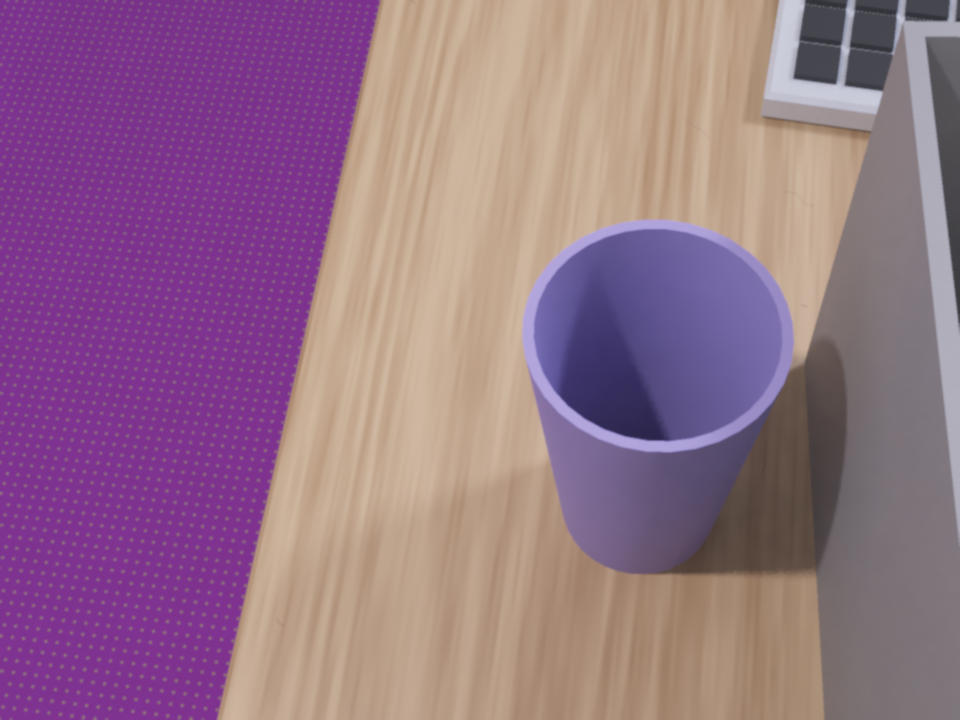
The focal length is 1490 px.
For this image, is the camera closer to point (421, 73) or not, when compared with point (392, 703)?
No.
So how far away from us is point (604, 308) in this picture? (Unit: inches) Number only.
17
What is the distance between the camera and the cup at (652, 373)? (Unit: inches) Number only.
18
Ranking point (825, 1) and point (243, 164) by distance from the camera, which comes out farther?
point (243, 164)
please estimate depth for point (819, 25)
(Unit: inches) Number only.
22
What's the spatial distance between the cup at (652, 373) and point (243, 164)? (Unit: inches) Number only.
44
